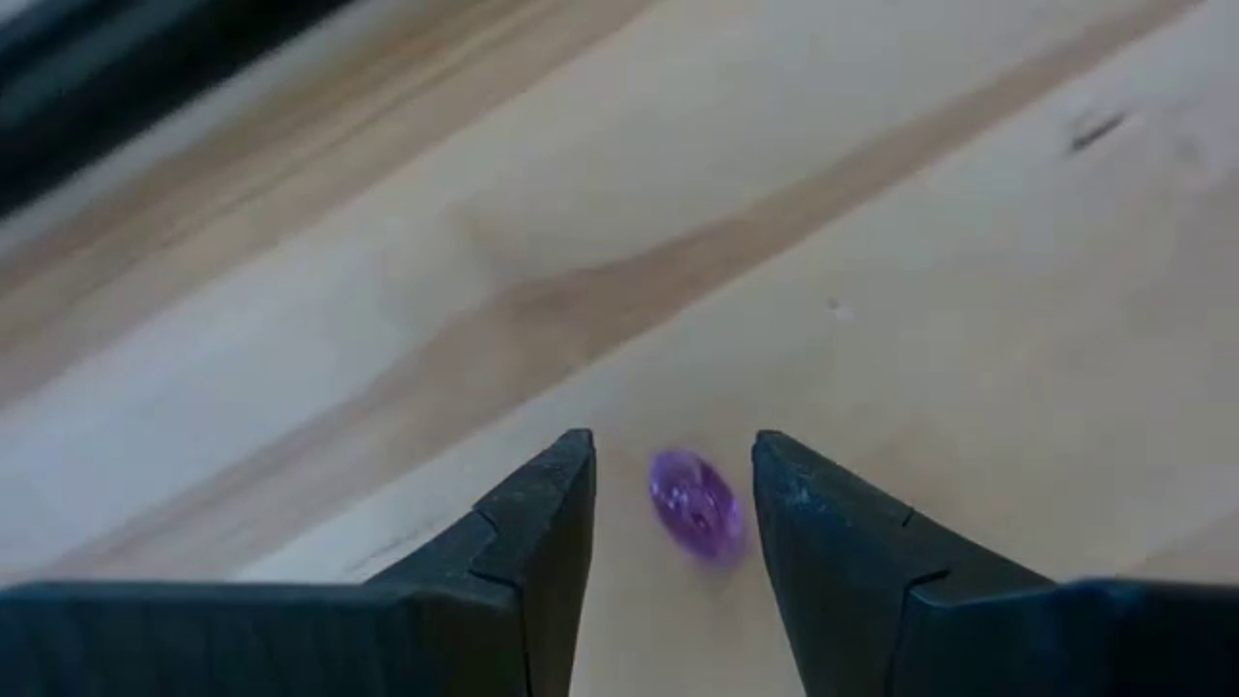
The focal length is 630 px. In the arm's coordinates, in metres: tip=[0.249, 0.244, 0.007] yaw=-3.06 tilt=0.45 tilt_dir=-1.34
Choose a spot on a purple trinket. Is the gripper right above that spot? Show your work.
Purple trinket: pixel (692, 508)
Going straight down, the gripper lands at: (680, 457)
Gap right in the picture ~ 0.002 m
Gap up in the picture ~ -0.010 m
Picture right, in the arm's axes = (cos(yaw), sin(yaw)) = (cos(-3.06), sin(-3.06)) = (-0.997, -0.082)
Picture up, in the arm's axes = (-sin(yaw), cos(yaw)) = (0.082, -0.997)
Move = gap right * picture right + gap up * picture up = 0.002 * (-0.997, -0.082) + (-0.010) * (0.082, -0.997) = (-0.003, 0.010) m
Target = tip + move = (0.249, 0.244) + (-0.003, 0.010) = (0.246, 0.254) m
Distance to move = sqrt((-0.003)**2 + 0.010**2) = 0.010 m
Lined up (within 0.02 m)? 0.010 < 0.02, so yes
